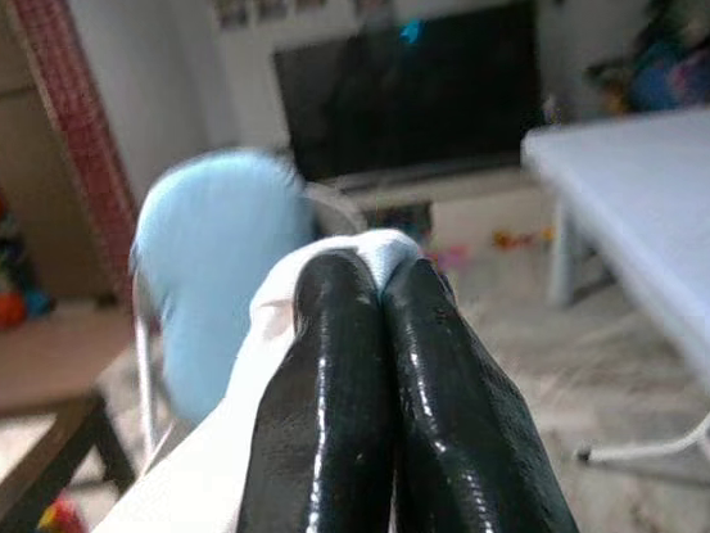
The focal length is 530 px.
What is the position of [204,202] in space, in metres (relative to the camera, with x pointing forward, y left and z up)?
(0.863, 0.252, 0.108)

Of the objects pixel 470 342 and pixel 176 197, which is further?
pixel 176 197

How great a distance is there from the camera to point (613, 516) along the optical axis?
105.2cm

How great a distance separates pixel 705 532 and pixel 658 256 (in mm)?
768

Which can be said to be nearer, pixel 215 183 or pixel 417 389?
pixel 417 389

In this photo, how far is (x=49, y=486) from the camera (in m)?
0.832

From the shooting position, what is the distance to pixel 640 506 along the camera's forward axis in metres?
1.064

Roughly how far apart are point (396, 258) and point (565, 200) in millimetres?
771

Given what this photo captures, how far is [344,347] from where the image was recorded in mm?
66

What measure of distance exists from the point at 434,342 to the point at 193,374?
0.822 metres

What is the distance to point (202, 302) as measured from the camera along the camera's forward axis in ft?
2.782

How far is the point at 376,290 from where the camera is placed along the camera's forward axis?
3.41 inches

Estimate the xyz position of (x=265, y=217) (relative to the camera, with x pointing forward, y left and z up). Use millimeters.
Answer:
(854, 149, 80)

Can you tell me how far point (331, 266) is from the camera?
0.087 metres

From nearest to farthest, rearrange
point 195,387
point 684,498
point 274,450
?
point 274,450, point 195,387, point 684,498

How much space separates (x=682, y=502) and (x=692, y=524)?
0.172 feet

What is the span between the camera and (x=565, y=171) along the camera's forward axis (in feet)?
2.862

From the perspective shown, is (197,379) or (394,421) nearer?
(394,421)

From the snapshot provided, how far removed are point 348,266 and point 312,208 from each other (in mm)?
828

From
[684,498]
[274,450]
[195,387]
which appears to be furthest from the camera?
[684,498]

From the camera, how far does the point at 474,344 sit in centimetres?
7.2

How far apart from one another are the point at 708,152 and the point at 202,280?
85.0 cm

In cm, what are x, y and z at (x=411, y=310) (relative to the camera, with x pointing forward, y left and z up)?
(7.6, -0.8, -0.6)
